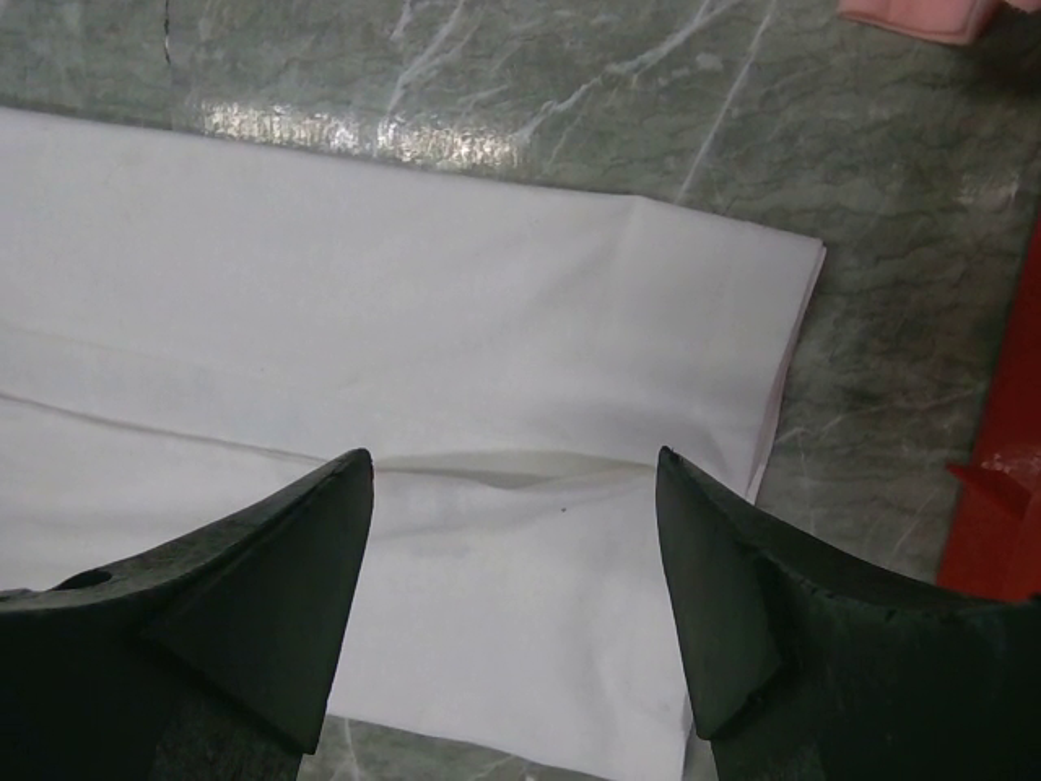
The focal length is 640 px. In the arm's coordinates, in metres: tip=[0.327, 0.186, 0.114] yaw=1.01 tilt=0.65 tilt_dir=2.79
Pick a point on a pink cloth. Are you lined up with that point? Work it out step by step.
Pink cloth: pixel (952, 31)
Going straight down, the gripper lands at: (563, 374)
Offset right in the picture ≈ 0.121 m
Offset up in the picture ≈ 0.114 m
Picture right, in the arm's axes = (cos(yaw), sin(yaw)) = (cos(1.01), sin(1.01)) = (0.532, 0.847)
Picture up, in the arm's axes = (-sin(yaw), cos(yaw)) = (-0.847, 0.532)
Move = offset right · picture right + offset up · picture up = 0.121 · (0.532, 0.847) + 0.114 · (-0.847, 0.532) = (-0.032, 0.163) m
Target = tip + move = (0.327, 0.186) + (-0.032, 0.163) = (0.295, 0.349) m
Distance to move = √((-0.032)² + 0.163²) = 0.166 m
Lined up (within 0.02 m)? 0.166 ≥ 0.02, so no
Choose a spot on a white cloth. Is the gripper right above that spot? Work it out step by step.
White cloth: pixel (230, 316)
Going straight down, the gripper lands at: (563, 374)
Offset right in the picture ≈ -0.135 m
Offset up in the picture ≈ 0.020 m
Picture right, in the arm's axes = (cos(yaw), sin(yaw)) = (cos(1.01), sin(1.01)) = (0.532, 0.847)
Picture up, in the arm's axes = (-sin(yaw), cos(yaw)) = (-0.847, 0.532)
Move = offset right · picture right + offset up · picture up = -0.135 · (0.532, 0.847) + 0.020 · (-0.847, 0.532) = (-0.089, -0.104) m
Target = tip + move = (0.327, 0.186) + (-0.089, -0.104) = (0.238, 0.082) m
Distance to move = √((-0.089)² + (-0.104)²) = 0.137 m
Lined up (within 0.02 m)? 0.137 ≥ 0.02, so no
